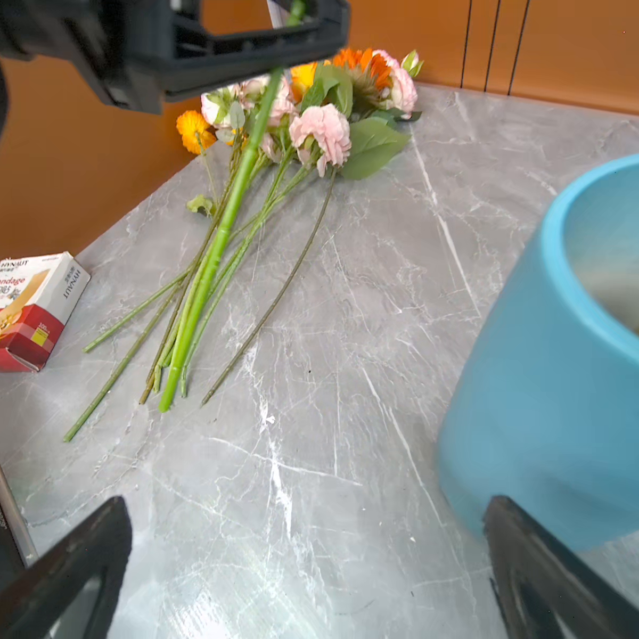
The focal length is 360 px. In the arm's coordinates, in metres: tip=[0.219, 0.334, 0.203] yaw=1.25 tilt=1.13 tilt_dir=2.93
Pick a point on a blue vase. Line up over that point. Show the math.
Blue vase: pixel (597, 424)
Where the gripper would land: (370, 566)
Offset right in the image ~ 0.076 m
Offset up in the image ~ 0.015 m
Image right, in the arm's axes = (cos(yaw), sin(yaw)) = (cos(1.25), sin(1.25)) = (0.315, 0.949)
Image up, in the arm's axes = (-sin(yaw), cos(yaw)) = (-0.949, 0.315)
Move = offset right * image right + offset up * image up = 0.076 * (0.315, 0.949) + 0.015 * (-0.949, 0.315) = (0.010, 0.077) m
Goal = tip + move = (0.219, 0.334) + (0.010, 0.077) = (0.229, 0.411) m
Length of the move = sqrt(0.010**2 + 0.077**2) = 0.078 m
Lined up to begin with (within 0.02 m)? 0.078 >= 0.02, so no
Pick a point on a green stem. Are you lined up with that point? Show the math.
Green stem: pixel (157, 316)
Where the gripper would land: (370, 566)
Offset right in the image ~ -0.210 m
Offset up in the image ~ 0.224 m
Image right, in the arm's axes = (cos(yaw), sin(yaw)) = (cos(1.25), sin(1.25)) = (0.315, 0.949)
Image up, in the arm's axes = (-sin(yaw), cos(yaw)) = (-0.949, 0.315)
Move = offset right * image right + offset up * image up = -0.210 * (0.315, 0.949) + 0.224 * (-0.949, 0.315) = (-0.279, -0.129) m
Goal = tip + move = (0.219, 0.334) + (-0.279, -0.129) = (-0.060, 0.205) m
Length of the move = sqrt((-0.279)**2 + (-0.129)**2) = 0.307 m
Lined up (within 0.02 m)? 0.307 >= 0.02, so no
